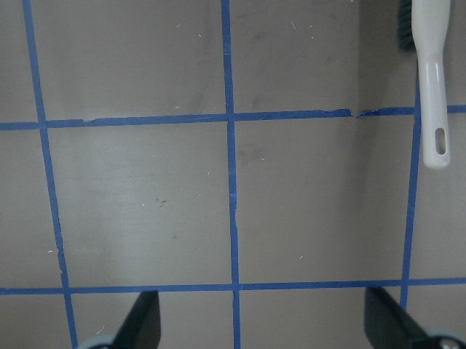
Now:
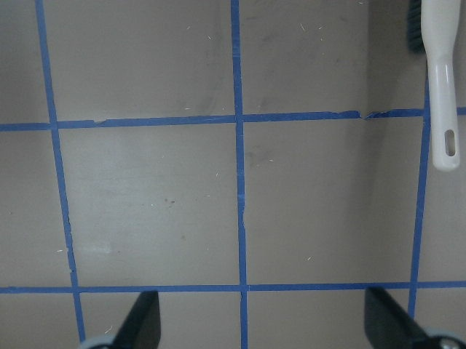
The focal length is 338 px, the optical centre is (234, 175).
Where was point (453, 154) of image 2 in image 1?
[443, 152]
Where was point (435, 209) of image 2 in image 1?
[425, 207]
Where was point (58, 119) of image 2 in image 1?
[47, 118]
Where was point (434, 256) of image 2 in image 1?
[425, 253]
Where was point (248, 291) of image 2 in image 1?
[240, 291]
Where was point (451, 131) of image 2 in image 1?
[442, 129]
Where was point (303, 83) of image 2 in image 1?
[294, 81]
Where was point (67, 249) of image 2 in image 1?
[57, 250]
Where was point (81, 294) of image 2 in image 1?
[72, 295]
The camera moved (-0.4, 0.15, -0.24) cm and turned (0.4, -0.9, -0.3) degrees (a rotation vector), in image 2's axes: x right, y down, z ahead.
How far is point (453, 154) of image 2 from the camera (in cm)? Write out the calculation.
In image 1: (443, 152)
Lens distortion: small
Corrected for the turn = (443, 152) rotated by (-0.4, 0.9, 0.3) degrees = (450, 155)
Parallax in x = 450 - 453 = -3 px, too small to triangulate
Depth by eye ≈ 34.9 cm
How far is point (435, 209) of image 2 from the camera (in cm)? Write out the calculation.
In image 1: (425, 207)
Lens distortion: small
Corrected for the turn = (425, 207) rotated by (-0.4, 0.9, 0.3) degrees = (432, 211)
Parallax in x = 432 - 435 = -3 px, too small to triangulate
Depth by eye ≈ 45.0 cm
